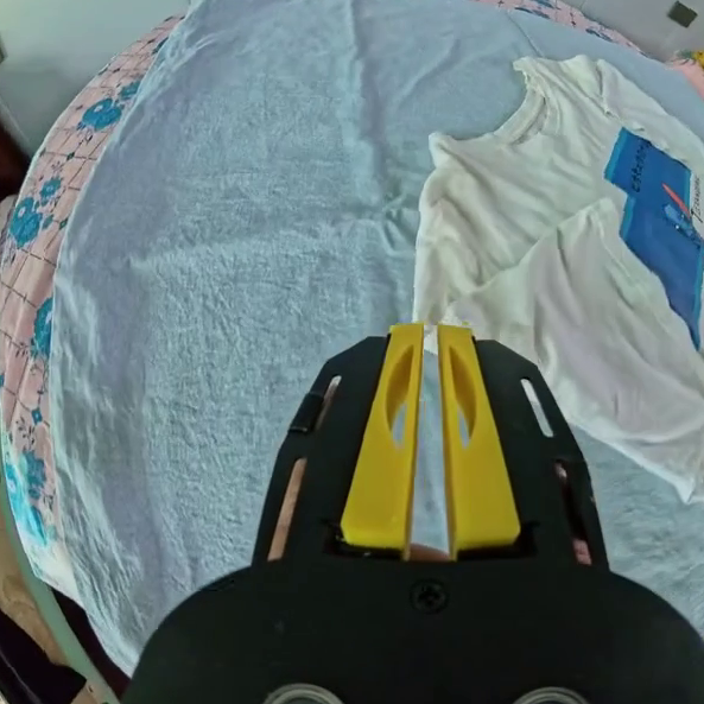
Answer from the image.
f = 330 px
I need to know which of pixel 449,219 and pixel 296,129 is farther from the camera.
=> Pixel 296,129 is the farther one.
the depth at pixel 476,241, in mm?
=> 296 millimeters from the camera.
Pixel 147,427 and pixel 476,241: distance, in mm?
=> Approximately 345 millimeters.
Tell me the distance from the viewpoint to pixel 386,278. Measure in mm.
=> It's 296 millimeters away.
